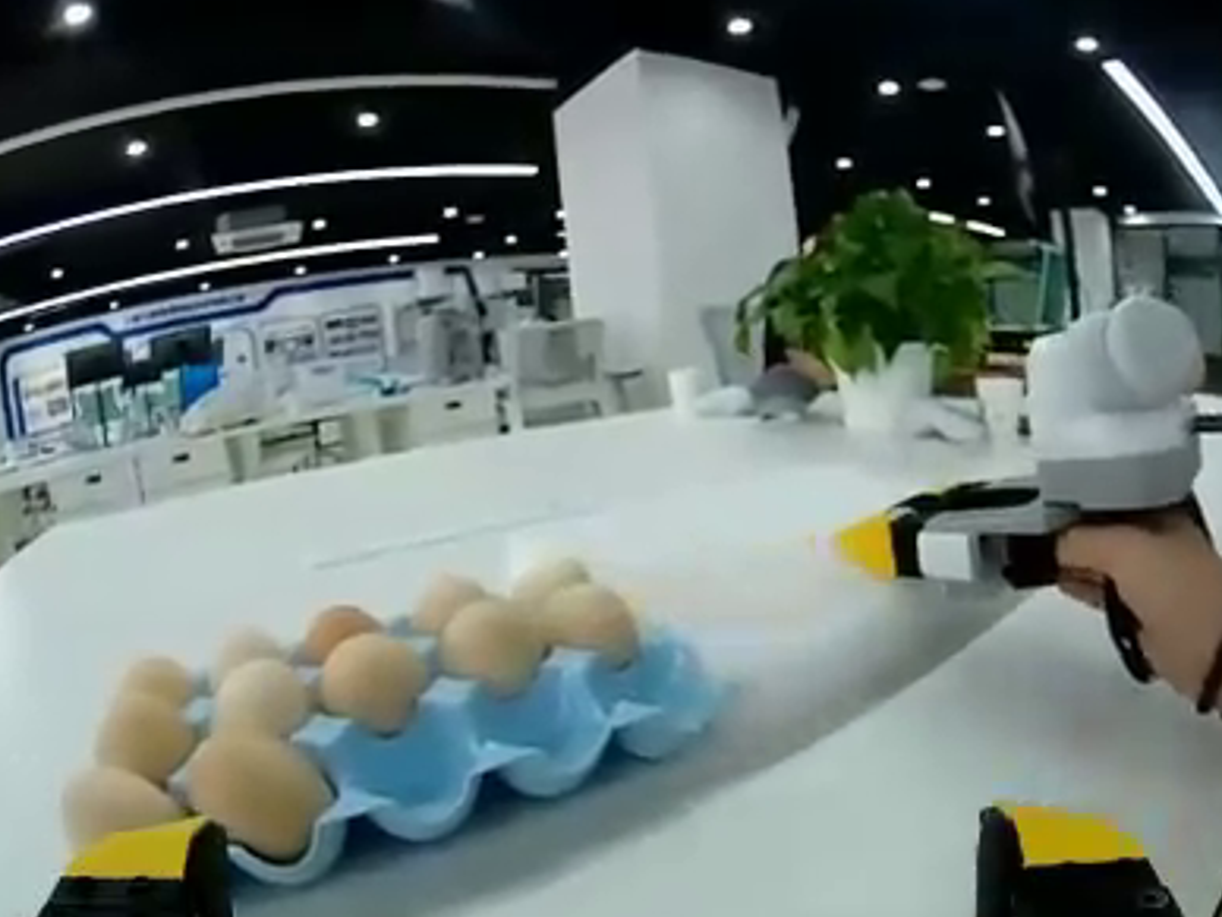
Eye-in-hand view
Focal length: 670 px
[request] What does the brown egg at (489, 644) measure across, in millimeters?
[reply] It's about 37 mm across.
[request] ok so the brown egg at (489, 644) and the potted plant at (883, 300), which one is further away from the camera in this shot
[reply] The potted plant, by depth.
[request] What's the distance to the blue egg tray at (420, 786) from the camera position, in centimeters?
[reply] 20.8 cm, roughly.
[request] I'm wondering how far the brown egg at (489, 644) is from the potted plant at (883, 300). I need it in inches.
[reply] Roughly 28.6 in in a straight line.
